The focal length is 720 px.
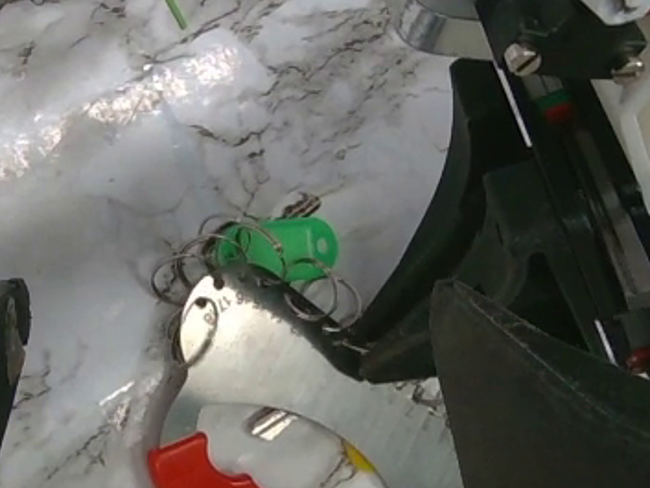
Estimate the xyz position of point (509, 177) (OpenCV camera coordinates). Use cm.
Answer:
(4.1, -1.5, 16.5)

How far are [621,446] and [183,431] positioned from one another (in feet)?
0.591

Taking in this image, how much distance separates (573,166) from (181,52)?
0.141 meters

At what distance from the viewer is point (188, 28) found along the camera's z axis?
9.70 inches

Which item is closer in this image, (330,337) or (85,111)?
(85,111)

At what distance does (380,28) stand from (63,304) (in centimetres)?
16.8

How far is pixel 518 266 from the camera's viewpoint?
0.533 ft

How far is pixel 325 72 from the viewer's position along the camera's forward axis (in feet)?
0.910

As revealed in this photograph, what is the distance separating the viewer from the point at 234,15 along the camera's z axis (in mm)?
257

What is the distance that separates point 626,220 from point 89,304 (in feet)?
0.502

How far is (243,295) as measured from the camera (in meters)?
0.246

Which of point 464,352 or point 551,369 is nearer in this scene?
point 551,369

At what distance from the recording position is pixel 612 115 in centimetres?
14.6

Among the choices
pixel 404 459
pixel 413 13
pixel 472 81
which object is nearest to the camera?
pixel 413 13

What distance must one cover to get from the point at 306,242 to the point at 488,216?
9.8 cm

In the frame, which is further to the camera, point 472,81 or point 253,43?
point 253,43

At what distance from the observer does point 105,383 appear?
0.223m

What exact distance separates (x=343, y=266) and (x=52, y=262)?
0.109 meters

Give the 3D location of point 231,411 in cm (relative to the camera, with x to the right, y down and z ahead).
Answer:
(-3.2, 5.7, 24.6)

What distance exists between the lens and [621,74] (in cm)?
12.7

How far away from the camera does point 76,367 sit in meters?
0.218

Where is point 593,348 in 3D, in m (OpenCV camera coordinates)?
(0.066, 0.026, 0.187)

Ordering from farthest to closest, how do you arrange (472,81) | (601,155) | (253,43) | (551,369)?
(253,43), (472,81), (601,155), (551,369)
